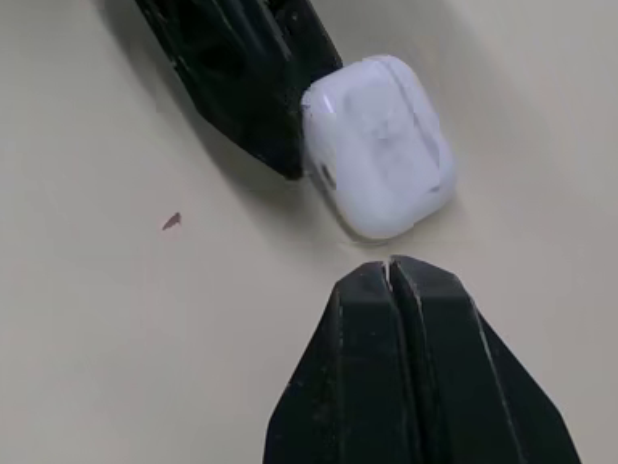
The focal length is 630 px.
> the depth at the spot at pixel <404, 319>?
Around 0.076m.
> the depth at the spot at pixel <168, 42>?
Around 0.167m.
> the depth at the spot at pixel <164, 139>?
Around 0.197m.
